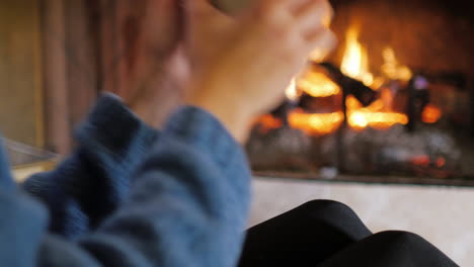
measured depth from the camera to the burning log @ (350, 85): 2.52 meters
